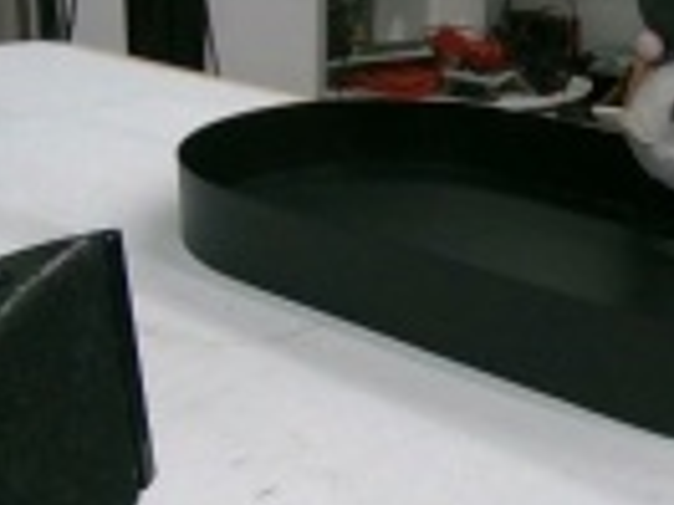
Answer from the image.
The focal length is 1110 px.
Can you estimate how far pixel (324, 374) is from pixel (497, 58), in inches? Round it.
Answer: 115 in
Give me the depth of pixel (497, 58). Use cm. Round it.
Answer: 312 cm
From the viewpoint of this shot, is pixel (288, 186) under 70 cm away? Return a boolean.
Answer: true
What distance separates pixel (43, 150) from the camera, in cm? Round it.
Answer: 51 cm
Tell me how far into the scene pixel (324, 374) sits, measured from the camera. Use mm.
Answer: 302 mm
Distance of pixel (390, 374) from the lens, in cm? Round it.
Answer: 30 cm
